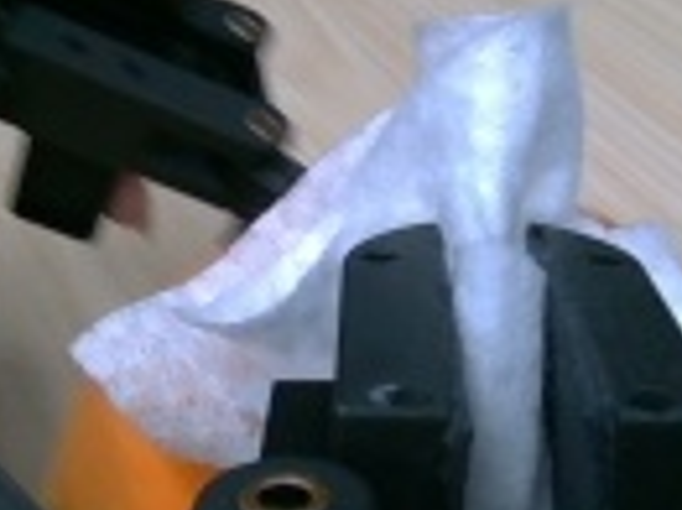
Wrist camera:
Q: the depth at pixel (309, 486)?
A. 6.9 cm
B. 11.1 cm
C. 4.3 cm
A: A.
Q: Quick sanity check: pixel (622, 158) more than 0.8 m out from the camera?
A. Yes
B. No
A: B.
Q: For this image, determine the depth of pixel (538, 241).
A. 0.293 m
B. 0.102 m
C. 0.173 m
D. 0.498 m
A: B.
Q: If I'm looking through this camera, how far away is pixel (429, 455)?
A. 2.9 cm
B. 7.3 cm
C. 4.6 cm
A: B.
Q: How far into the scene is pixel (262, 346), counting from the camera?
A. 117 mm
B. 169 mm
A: A.
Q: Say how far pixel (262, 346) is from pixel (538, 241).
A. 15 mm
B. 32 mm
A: B.
